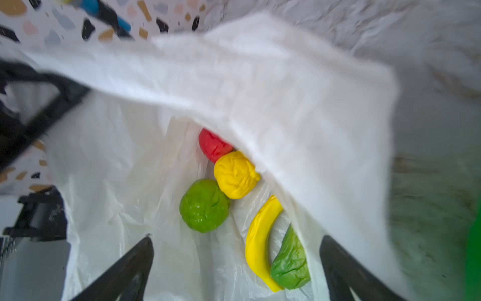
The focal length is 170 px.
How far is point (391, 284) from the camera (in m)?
0.169
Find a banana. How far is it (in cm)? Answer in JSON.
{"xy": [263, 222], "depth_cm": 22.6}
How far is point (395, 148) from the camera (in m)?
0.217
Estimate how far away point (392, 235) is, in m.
0.191
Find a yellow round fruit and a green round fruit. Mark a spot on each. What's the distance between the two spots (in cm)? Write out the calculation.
Yellow round fruit: pixel (238, 178), depth ≈ 23.8 cm
Green round fruit: pixel (204, 206), depth ≈ 24.1 cm
Gap across the image ≈ 6.1 cm
Depth gap = 24.1 - 23.8 = 0.3 cm
Straight-line distance = sqrt(gap across the image^2 + depth gap^2) = sqrt(6.1^2 + 0.3^2) = 6.1 cm
